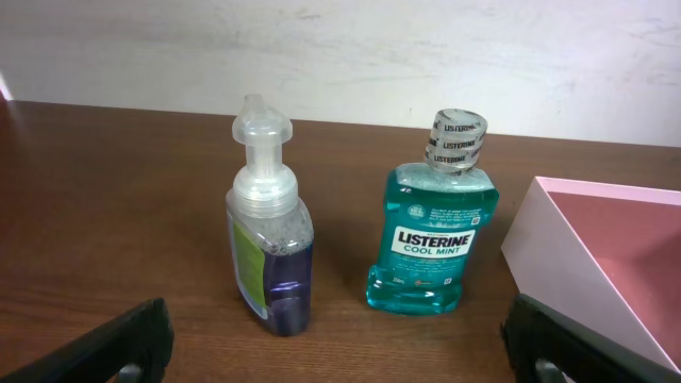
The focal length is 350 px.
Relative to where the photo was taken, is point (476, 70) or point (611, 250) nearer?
point (611, 250)

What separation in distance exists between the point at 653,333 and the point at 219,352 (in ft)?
1.201

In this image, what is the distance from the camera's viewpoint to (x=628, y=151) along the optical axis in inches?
24.40

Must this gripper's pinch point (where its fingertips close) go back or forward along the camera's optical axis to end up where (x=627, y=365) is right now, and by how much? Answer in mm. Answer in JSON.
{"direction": "back", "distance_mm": 36}

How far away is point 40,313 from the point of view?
0.897ft

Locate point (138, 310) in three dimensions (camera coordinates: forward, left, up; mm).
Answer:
(83, 49, -28)

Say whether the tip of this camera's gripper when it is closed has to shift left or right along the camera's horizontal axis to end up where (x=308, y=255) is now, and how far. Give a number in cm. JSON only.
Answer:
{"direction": "left", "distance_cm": 2.2}

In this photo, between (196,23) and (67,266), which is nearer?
(67,266)

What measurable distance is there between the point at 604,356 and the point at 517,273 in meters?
0.298

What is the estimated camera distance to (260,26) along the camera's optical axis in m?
0.537

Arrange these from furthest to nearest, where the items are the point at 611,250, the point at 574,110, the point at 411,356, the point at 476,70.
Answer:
the point at 574,110 → the point at 476,70 → the point at 611,250 → the point at 411,356

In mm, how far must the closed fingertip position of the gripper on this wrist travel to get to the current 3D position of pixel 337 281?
232

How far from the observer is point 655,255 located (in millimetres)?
360

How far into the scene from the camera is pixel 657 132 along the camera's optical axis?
2.083 ft

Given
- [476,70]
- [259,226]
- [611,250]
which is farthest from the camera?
[476,70]

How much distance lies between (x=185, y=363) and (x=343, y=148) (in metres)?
0.373

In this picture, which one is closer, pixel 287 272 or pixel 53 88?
pixel 287 272

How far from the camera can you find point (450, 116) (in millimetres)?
212

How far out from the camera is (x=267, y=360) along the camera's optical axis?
0.256m

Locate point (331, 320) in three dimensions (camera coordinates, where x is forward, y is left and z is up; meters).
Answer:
(0.287, 0.008, -0.107)

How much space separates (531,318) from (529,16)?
1.933 ft

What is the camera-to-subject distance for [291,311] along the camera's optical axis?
25.5 cm

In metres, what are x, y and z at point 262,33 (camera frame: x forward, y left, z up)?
(0.543, 0.125, 0.251)

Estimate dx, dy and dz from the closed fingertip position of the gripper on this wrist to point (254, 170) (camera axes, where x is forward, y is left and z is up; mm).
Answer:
(115, 52, 47)

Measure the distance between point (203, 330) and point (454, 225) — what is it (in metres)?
0.209

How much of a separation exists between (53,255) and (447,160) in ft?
1.192

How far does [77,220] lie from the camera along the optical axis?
0.365 meters
